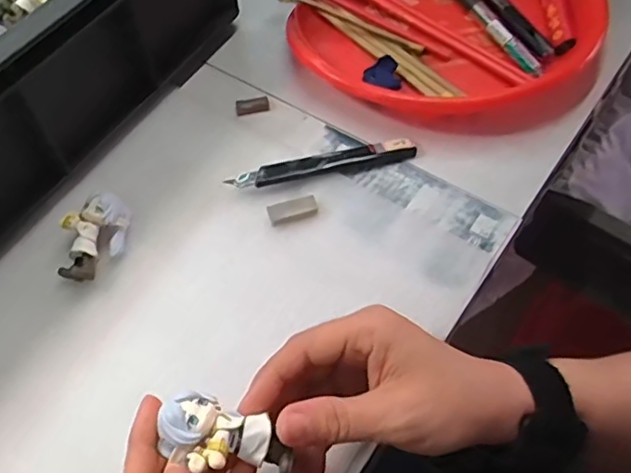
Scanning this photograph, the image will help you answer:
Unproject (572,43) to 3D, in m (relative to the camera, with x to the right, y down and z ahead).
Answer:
(0.200, -0.153, 0.489)

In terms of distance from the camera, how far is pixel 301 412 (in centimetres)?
26.1

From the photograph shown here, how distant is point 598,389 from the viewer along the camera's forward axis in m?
0.304

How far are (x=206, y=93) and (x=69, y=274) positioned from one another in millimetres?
192

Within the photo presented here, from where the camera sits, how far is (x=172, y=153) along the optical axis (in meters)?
0.435

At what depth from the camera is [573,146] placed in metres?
0.468

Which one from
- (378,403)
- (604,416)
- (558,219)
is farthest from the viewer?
(558,219)

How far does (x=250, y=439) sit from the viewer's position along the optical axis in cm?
26.3

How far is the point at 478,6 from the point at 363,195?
0.216 meters

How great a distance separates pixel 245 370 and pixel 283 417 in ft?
0.323

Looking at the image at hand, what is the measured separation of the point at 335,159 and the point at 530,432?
22.2 cm

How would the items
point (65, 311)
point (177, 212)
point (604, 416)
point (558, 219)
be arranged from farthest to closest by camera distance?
1. point (558, 219)
2. point (177, 212)
3. point (65, 311)
4. point (604, 416)

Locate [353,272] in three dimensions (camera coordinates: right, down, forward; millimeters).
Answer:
(23, 23, 391)

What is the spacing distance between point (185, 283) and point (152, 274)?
0.024m

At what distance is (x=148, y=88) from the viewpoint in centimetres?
45.9

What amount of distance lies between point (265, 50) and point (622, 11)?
306mm

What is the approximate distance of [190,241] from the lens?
39.7 centimetres

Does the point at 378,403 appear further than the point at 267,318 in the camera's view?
No

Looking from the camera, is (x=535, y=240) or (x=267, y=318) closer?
(x=267, y=318)

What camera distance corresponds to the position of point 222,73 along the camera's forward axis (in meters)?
0.500

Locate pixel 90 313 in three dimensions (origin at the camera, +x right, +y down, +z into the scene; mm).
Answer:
(-145, 50, 371)

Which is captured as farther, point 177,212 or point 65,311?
point 177,212

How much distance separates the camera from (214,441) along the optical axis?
0.838 feet
